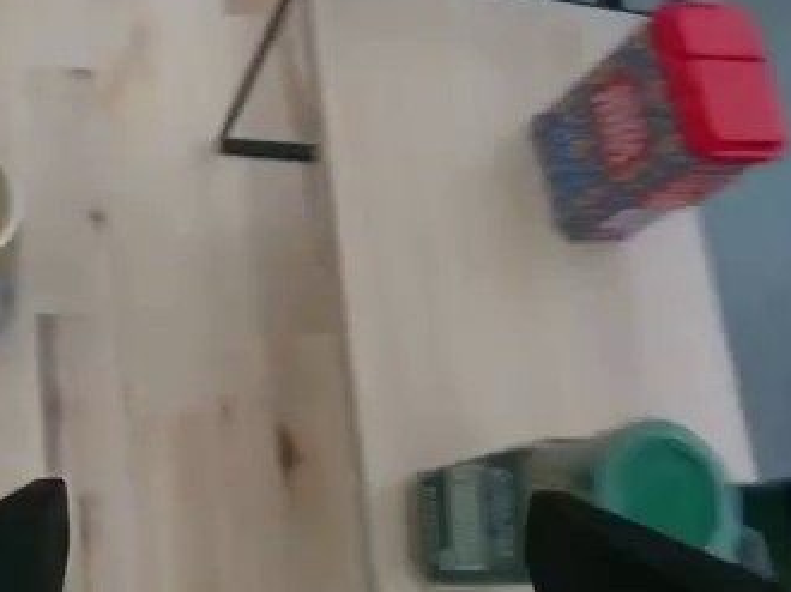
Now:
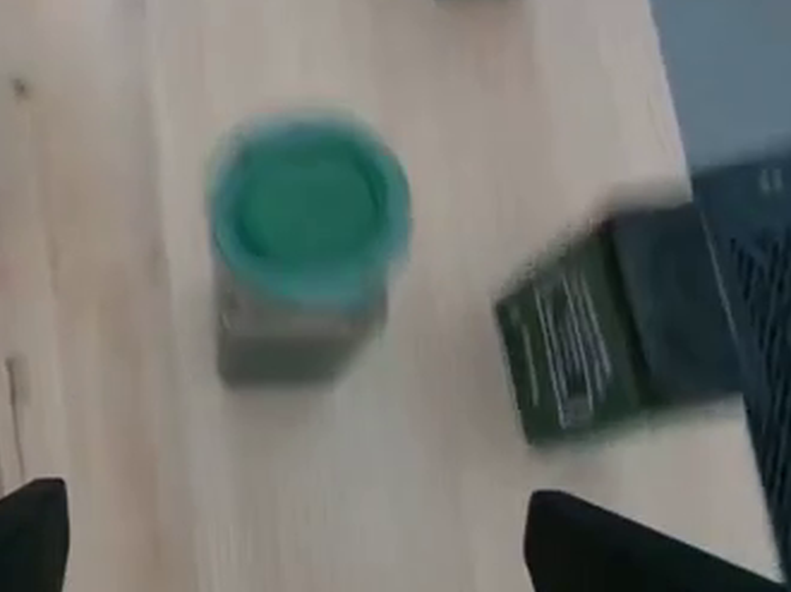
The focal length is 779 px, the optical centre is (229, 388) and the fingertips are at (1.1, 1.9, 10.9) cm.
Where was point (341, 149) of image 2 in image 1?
[666, 445]
